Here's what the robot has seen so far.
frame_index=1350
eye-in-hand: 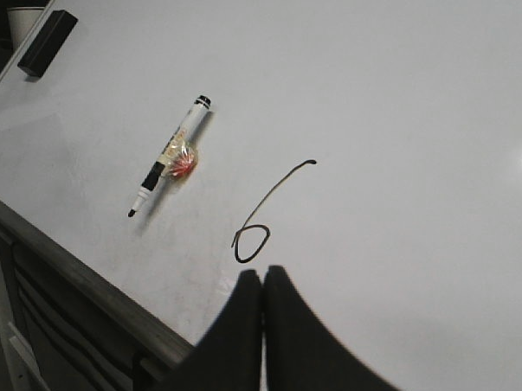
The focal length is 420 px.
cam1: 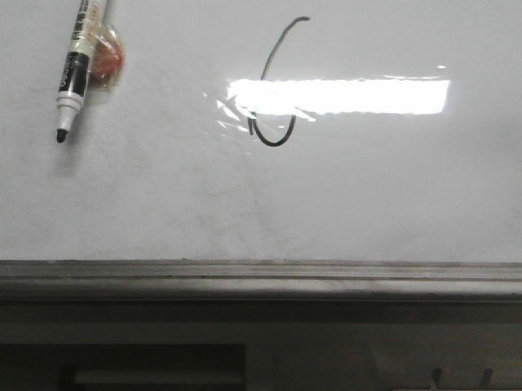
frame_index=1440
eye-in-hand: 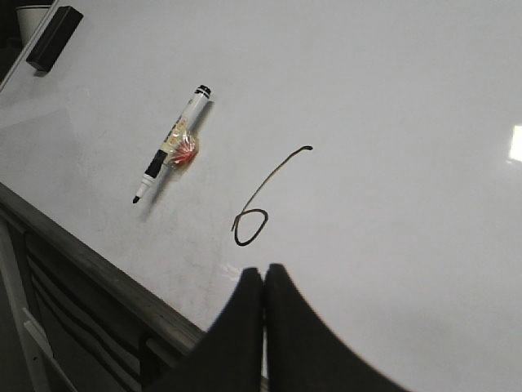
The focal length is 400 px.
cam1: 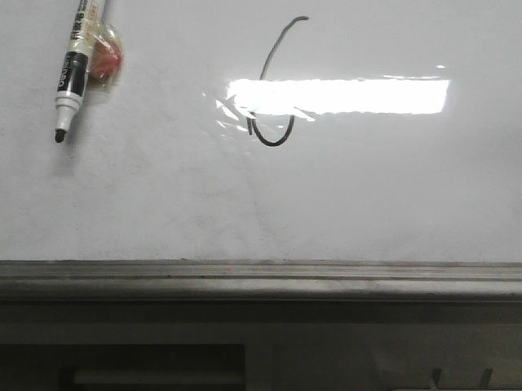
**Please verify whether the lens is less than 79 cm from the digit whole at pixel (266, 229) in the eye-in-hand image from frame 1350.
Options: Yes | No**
Yes

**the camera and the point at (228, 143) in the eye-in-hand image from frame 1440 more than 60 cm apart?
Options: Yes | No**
No

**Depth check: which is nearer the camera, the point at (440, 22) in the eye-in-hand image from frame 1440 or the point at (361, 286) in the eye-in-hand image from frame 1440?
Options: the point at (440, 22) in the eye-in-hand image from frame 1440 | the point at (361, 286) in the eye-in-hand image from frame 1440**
the point at (361, 286) in the eye-in-hand image from frame 1440

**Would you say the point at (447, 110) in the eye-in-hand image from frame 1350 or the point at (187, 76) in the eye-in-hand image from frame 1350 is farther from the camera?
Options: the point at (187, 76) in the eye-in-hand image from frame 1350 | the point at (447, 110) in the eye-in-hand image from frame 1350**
the point at (187, 76) in the eye-in-hand image from frame 1350

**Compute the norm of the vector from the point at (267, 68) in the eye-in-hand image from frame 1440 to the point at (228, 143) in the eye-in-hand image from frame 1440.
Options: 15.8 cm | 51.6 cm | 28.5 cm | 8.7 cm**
8.7 cm

